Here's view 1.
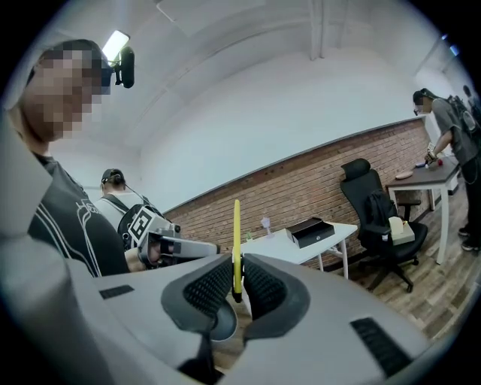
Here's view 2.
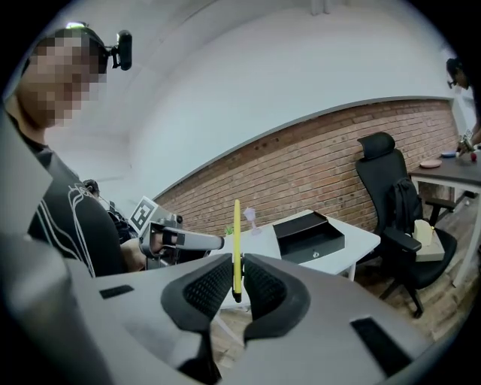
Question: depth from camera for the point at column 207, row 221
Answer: 129.1 centimeters

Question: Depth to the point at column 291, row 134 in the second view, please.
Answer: 82.8 centimeters

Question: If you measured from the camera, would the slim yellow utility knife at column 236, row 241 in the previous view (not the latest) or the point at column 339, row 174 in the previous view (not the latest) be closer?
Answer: the slim yellow utility knife at column 236, row 241 in the previous view (not the latest)

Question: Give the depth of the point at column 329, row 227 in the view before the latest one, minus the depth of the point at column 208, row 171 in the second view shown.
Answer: -64.3 centimeters

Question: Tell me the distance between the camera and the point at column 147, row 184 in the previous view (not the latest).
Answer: 177.2 centimeters

